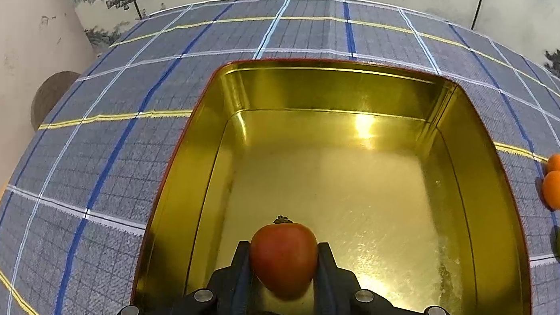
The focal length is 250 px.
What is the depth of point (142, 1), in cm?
80.4
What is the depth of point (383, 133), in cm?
17.1
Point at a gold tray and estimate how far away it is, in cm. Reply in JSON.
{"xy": [384, 160], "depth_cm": 15.9}
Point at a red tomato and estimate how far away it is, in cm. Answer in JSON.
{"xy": [284, 248], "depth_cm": 10.0}
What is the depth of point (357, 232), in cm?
13.6
